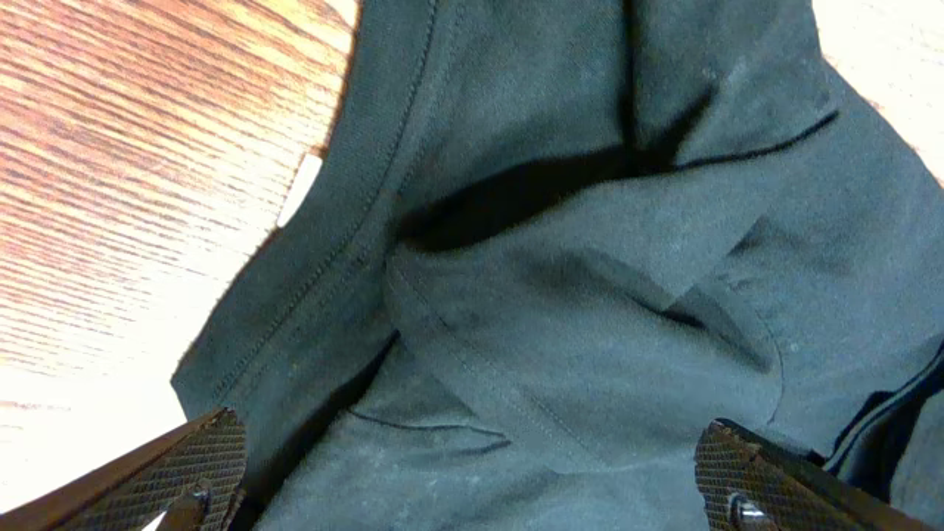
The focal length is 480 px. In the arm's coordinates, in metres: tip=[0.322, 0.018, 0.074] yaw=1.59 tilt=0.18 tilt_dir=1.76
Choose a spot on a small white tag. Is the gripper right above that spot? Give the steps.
Small white tag: at (306, 174)
Spot straight below the gripper: (434, 285)
Offset right in the picture ≈ -0.038 m
Offset up in the picture ≈ 0.034 m
Picture right, in the arm's axes = (cos(yaw), sin(yaw)) = (cos(1.59), sin(1.59)) = (-0.019, 1.000)
Picture up, in the arm's axes = (-sin(yaw), cos(yaw)) = (-1.000, -0.019)
Move = offset right × picture right + offset up × picture up = -0.038 × (-0.019, 1.000) + 0.034 × (-1.000, -0.019) = (-0.033, -0.039) m
Goal = tip + move = (0.322, 0.018) + (-0.033, -0.039) = (0.289, -0.021) m
Length of the move = √((-0.033)² + (-0.039)²) = 0.051 m
Lined up (within 0.02 m)? 0.051 ≥ 0.02, so no
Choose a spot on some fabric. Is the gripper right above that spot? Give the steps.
Fabric: at (605, 252)
Spot straight below the gripper: (434, 285)
Offset right in the picture ≈ 0.053 m
Offset up in the picture ≈ 0.012 m
Picture right, in the arm's axes = (cos(yaw), sin(yaw)) = (cos(1.59), sin(1.59)) = (-0.019, 1.000)
Picture up, in the arm's axes = (-sin(yaw), cos(yaw)) = (-1.000, -0.019)
Move = offset right × picture right + offset up × picture up = 0.053 × (-0.019, 1.000) + 0.012 × (-1.000, -0.019) = (-0.013, 0.053) m
Goal = tip + move = (0.322, 0.018) + (-0.013, 0.053) = (0.309, 0.071) m
Length of the move = √((-0.013)² + 0.053²) = 0.055 m
Lined up (within 0.02 m)? 0.055 ≥ 0.02, so no
